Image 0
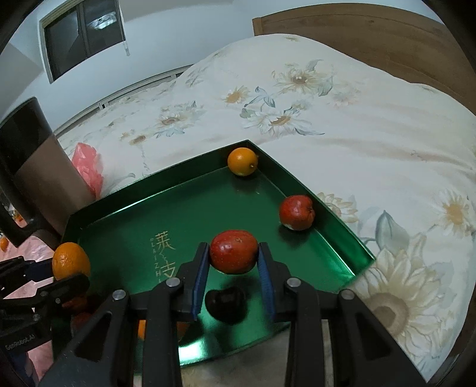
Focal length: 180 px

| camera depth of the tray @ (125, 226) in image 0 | 20.4 centimeters |
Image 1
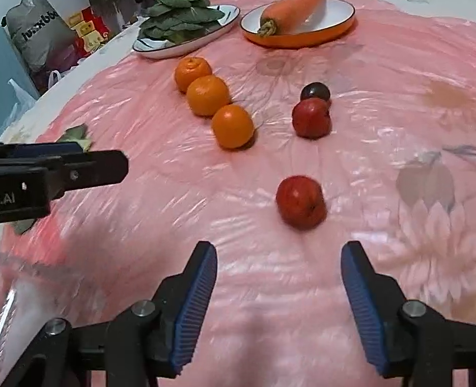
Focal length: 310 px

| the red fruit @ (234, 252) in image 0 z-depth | 10.5 centimeters |
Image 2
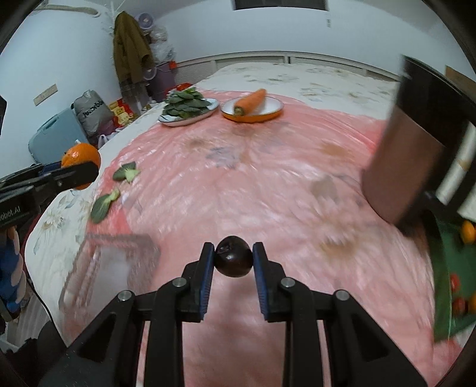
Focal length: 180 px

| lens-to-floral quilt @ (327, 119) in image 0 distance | 30.1 centimeters |
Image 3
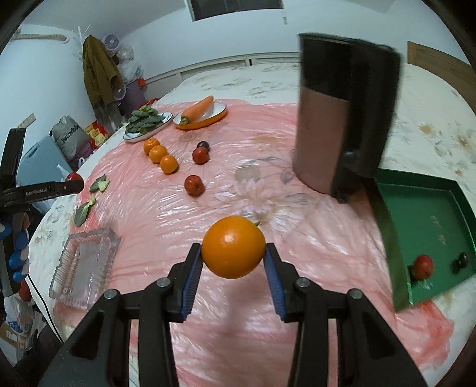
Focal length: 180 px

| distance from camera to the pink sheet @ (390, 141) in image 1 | 22.4 centimeters |
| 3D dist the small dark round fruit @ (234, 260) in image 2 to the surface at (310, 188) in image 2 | 19.2 centimeters |
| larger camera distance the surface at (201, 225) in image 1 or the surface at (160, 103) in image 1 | The surface at (160, 103) in image 1 |
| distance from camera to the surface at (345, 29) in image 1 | 35.7 centimeters |
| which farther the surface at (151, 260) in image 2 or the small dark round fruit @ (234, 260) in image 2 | The surface at (151, 260) in image 2 |
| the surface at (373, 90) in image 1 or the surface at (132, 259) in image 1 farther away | The surface at (373, 90) in image 1 |
